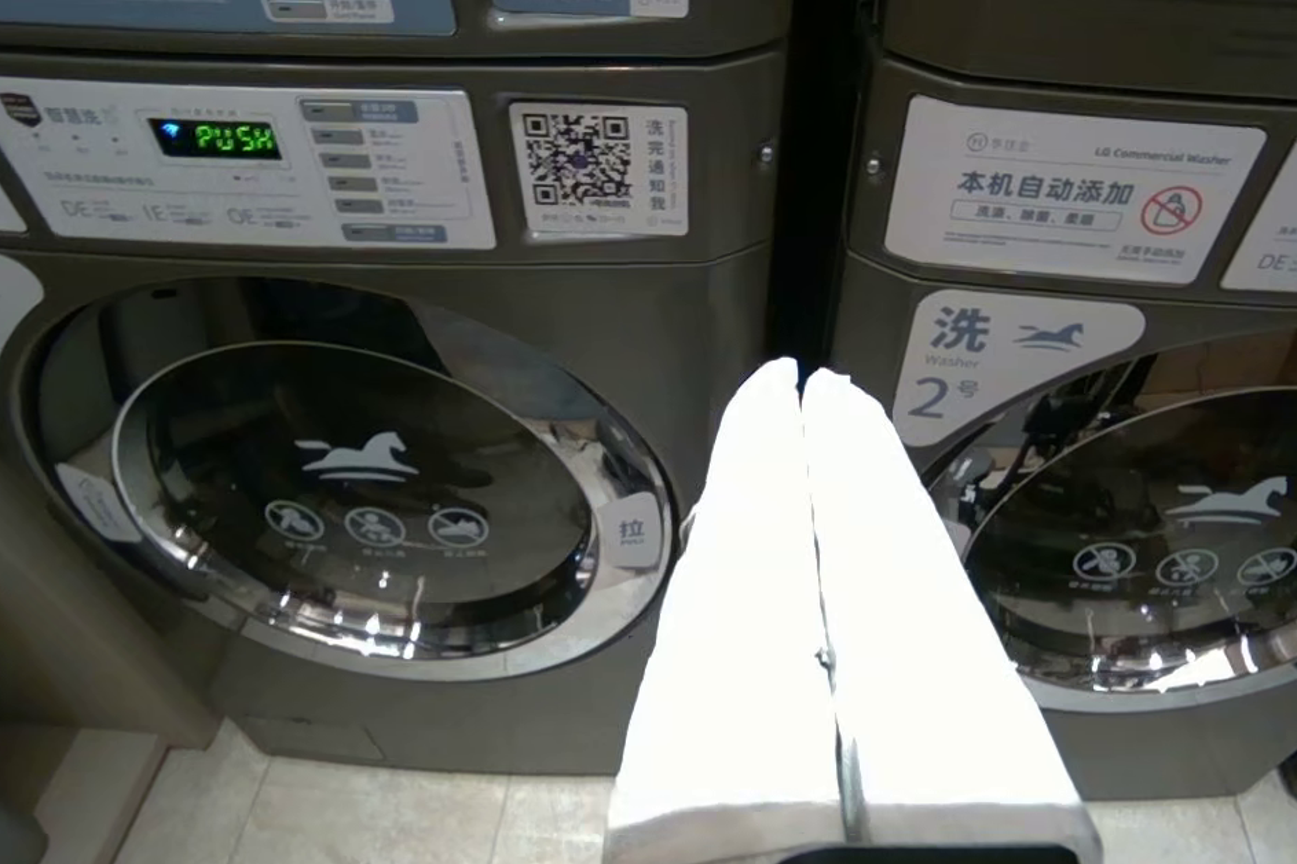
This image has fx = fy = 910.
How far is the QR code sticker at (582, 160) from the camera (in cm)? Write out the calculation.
True span ≈ 6.2 cm
Opposite edges: (526, 160), (631, 160)
Span in pixels = 631 − 526 = 105 px
Distance from the camera = focal length × true span ÷ span in pixels = 910 × 6.2 ÷ 105 = 53.7 cm
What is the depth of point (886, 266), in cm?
58.1
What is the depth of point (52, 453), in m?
0.779
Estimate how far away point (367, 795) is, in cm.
121.8
